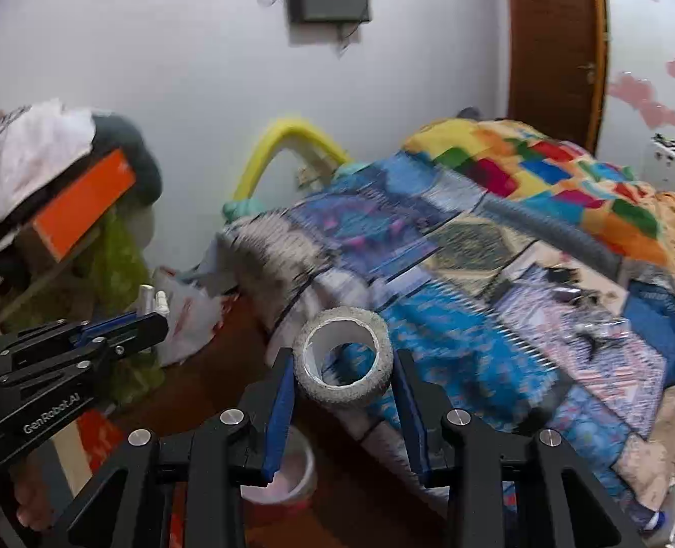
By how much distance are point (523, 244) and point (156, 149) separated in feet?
3.685

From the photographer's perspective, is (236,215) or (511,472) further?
(236,215)

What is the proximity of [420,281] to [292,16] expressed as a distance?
3.874 feet

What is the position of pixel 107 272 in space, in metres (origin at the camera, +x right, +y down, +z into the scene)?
(-0.514, -0.006, 0.561)

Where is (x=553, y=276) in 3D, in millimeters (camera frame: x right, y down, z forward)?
(366, 1, 438)

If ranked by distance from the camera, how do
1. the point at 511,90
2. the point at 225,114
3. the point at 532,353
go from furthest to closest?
the point at 511,90
the point at 225,114
the point at 532,353

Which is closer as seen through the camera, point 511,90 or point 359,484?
point 359,484

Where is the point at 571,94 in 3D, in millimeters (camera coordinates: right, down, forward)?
(1984, -1552, 1753)

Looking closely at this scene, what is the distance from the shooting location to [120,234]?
581 millimetres

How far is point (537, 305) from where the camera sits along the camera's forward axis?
1.323ft

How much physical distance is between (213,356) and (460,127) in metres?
1.096

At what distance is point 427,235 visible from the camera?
0.573m

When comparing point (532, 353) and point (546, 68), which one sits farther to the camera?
point (546, 68)

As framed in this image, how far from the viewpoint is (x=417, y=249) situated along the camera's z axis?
0.542 metres

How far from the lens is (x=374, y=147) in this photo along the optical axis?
1.613m

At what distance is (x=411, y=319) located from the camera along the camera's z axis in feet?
1.373

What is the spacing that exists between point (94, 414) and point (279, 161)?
1161 mm

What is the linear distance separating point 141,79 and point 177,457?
1142 millimetres

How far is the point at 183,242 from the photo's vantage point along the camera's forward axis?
1.137 m

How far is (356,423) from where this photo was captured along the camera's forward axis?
17.19 inches

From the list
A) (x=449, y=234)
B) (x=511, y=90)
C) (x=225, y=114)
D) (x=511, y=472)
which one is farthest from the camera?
(x=511, y=90)

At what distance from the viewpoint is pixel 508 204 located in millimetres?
669

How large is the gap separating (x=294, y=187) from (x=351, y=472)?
1.172 m
